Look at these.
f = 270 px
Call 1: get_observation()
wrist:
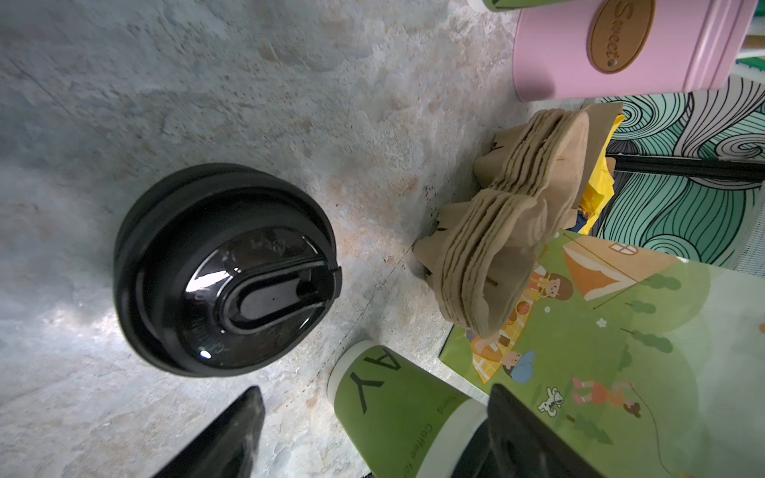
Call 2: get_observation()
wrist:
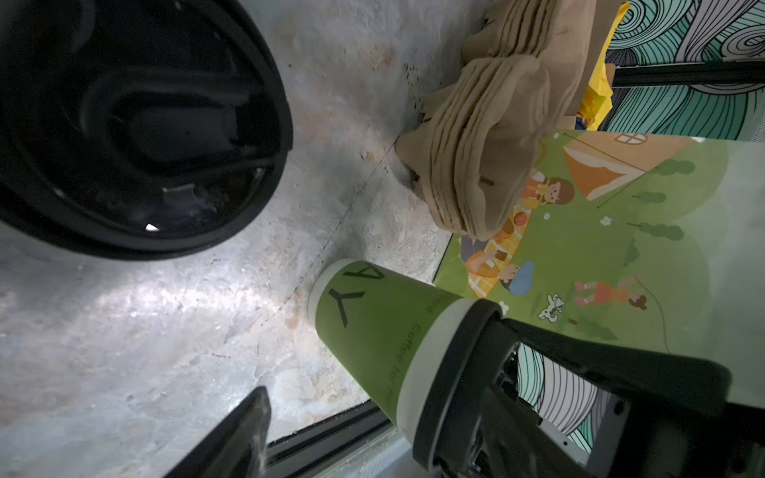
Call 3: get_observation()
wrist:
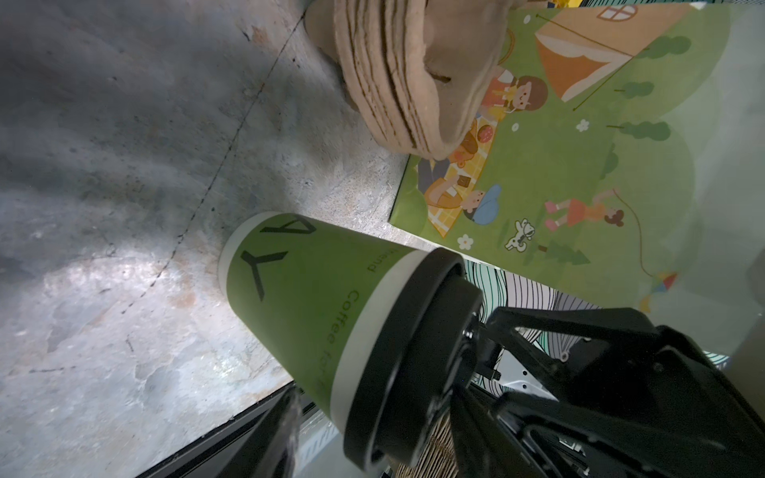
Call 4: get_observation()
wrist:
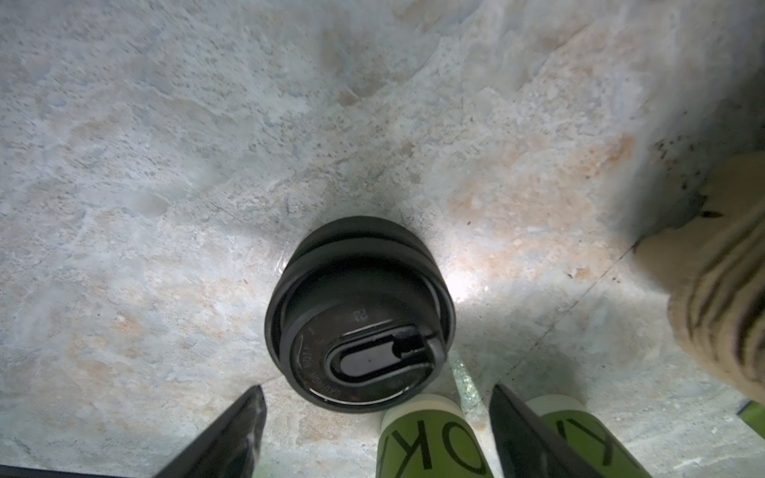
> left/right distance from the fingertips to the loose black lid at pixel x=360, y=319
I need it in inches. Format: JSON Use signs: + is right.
{"right_in": -0.2}
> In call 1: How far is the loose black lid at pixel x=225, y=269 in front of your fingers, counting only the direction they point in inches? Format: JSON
{"result_in": 0.8}
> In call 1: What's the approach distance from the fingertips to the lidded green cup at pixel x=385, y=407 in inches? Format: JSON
{"result_in": 2.2}
